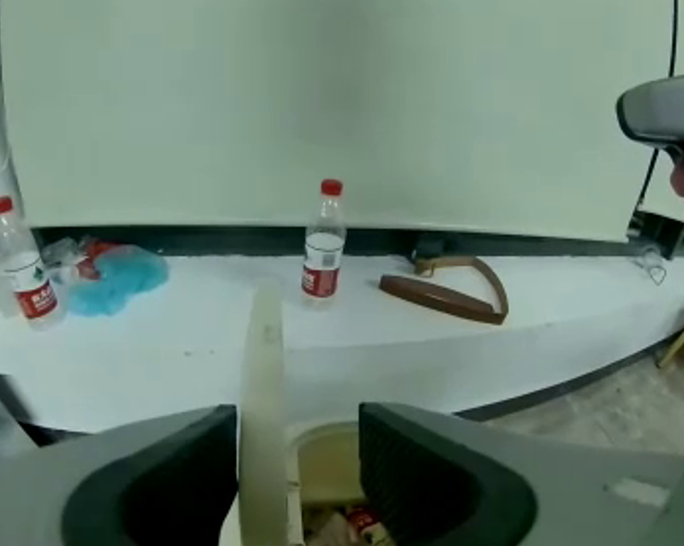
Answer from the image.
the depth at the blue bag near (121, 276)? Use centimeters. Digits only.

46.6

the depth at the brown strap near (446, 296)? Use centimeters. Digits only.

58.7

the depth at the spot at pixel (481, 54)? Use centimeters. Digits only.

47.1

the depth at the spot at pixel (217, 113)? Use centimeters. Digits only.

41.8

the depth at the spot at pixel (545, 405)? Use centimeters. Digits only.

88.2

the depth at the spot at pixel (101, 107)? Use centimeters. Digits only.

35.1

